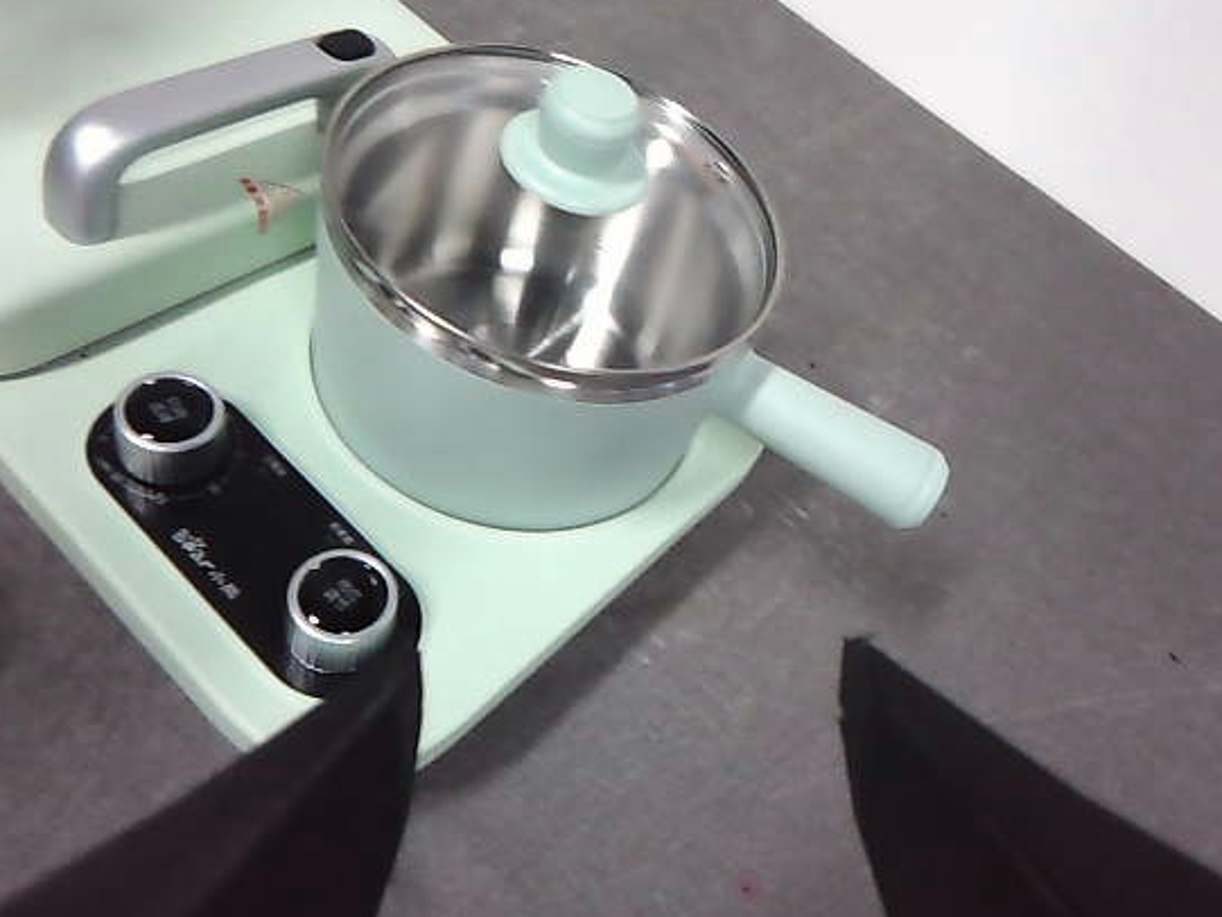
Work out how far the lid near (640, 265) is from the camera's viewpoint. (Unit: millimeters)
383 mm

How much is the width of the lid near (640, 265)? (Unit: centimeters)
10.5 cm

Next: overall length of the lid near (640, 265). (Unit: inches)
6.1 in

